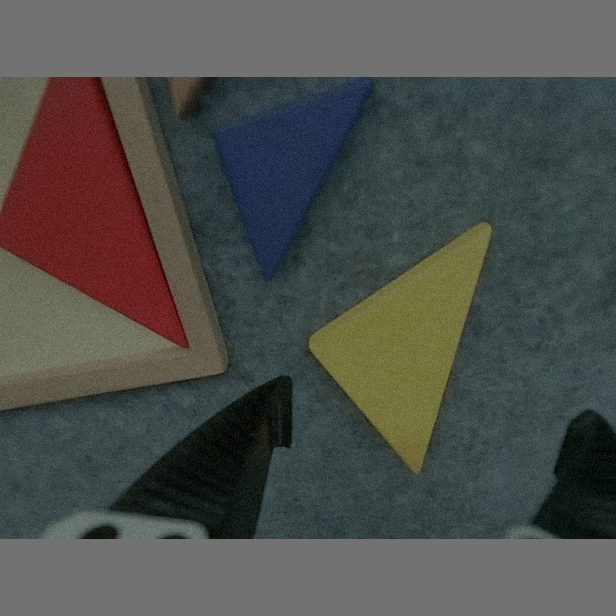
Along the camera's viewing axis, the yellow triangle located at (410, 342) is 14.5 centimeters out.
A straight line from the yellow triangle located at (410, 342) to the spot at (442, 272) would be 2.5 centimeters long.
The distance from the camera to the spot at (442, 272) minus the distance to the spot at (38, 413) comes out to -3.3 centimeters.
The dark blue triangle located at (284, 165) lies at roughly 12.4 centimeters from the camera.
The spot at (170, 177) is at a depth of 13.1 centimeters.
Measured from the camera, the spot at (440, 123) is 12.7 centimeters away.
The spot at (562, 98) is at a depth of 12.3 centimeters.
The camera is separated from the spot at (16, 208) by 13.0 centimeters.
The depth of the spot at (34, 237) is 13.3 centimeters.
